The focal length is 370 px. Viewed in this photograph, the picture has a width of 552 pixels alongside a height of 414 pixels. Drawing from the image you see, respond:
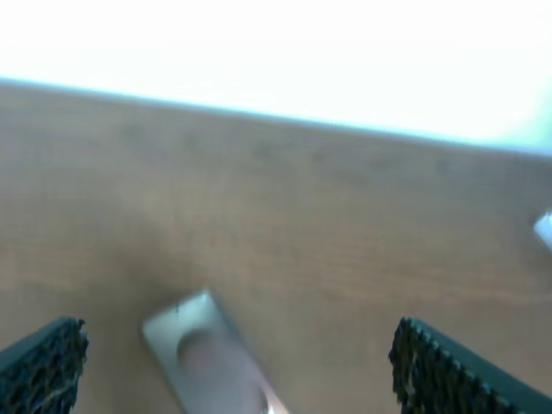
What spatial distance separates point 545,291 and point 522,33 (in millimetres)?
403

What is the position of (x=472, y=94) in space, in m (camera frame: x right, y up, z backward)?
(0.352, 0.203, -0.705)

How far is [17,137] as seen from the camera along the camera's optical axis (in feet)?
1.494

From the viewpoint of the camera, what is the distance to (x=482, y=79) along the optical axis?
0.684 metres

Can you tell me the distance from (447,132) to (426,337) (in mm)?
763

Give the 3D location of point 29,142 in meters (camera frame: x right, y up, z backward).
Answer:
(-0.321, 0.085, -0.455)

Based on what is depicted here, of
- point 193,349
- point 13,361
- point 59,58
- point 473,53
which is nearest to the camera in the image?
point 13,361

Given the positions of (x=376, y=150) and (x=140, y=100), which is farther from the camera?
(x=376, y=150)

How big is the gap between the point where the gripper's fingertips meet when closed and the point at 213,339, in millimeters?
273

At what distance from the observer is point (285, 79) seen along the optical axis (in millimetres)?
621

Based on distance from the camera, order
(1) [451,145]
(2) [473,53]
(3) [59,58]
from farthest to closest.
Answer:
(1) [451,145], (2) [473,53], (3) [59,58]

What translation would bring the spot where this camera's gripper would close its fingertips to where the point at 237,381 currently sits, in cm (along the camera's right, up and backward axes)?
(-2.5, -12.1, -23.5)

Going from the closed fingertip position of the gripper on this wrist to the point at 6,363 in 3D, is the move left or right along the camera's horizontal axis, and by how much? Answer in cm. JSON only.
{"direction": "left", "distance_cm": 4.0}

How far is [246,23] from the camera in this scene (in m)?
0.541

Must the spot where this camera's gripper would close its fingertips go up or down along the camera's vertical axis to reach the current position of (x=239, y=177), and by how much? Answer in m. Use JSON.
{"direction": "up", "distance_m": 0.075}

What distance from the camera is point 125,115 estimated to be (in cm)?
54.5

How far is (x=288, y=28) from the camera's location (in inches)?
21.89

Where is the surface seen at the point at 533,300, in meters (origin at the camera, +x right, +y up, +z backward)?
(0.338, -0.124, -0.522)

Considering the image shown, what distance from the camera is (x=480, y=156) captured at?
2.490 feet

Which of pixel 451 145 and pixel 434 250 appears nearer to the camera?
pixel 434 250

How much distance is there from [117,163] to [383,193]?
39.1 centimetres

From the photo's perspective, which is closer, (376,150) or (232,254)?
(232,254)

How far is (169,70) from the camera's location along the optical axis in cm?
57.4

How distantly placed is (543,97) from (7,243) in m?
0.891

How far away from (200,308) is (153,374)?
73 millimetres

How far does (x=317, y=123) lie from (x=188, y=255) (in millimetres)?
379

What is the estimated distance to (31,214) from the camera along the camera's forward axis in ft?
1.269
